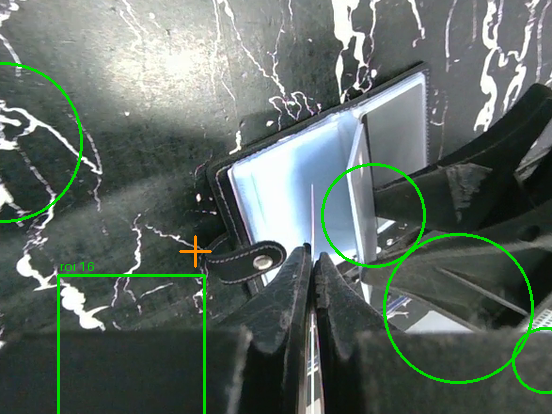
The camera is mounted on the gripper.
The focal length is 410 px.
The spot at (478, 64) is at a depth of 28.1 cm.
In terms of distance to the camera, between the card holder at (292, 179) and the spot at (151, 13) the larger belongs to the card holder at (292, 179).
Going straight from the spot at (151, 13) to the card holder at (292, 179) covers 10.6 cm.
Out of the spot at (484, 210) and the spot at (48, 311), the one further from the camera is the spot at (484, 210).
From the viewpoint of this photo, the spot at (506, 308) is 19.4 cm away.
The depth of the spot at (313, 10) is 19.0 cm.
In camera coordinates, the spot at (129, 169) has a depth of 17.7 cm.
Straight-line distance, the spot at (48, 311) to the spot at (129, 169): 7.2 cm.
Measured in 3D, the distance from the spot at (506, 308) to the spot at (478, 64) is 18.0 cm.
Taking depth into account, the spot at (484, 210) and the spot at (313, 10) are 13.9 cm apart.
